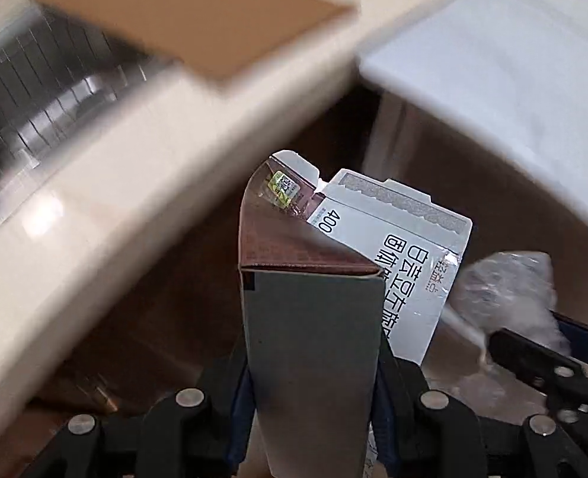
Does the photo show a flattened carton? Yes.
